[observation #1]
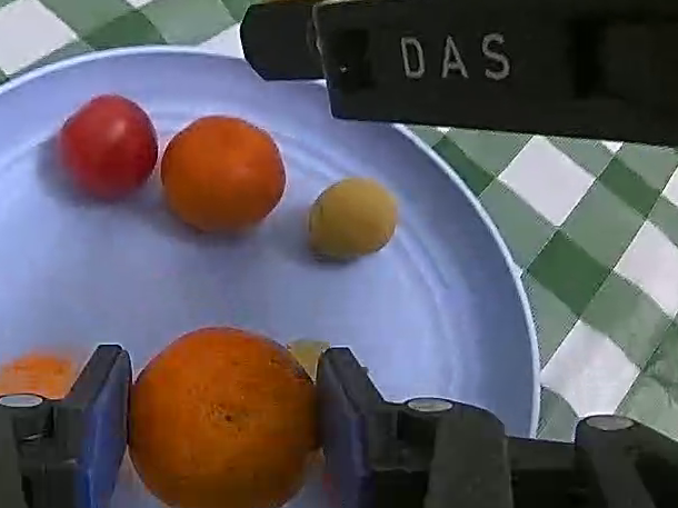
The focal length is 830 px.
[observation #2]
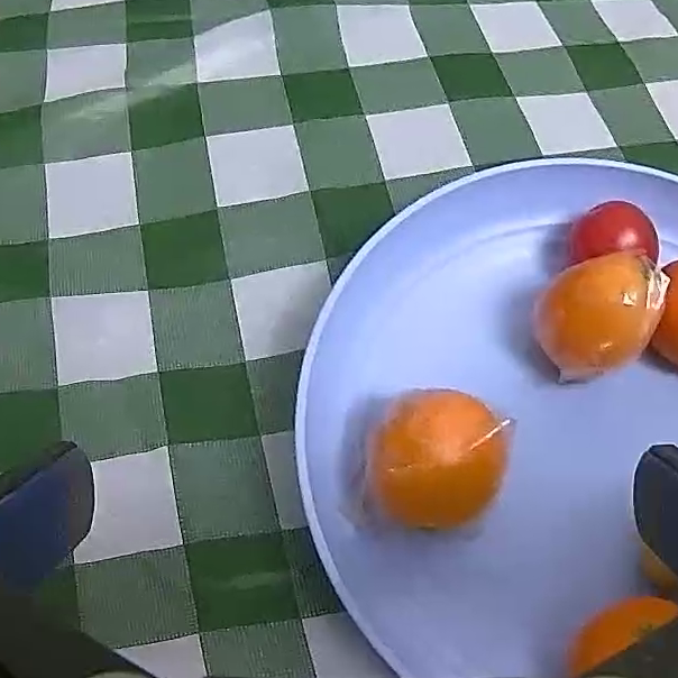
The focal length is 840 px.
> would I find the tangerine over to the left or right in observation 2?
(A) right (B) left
A
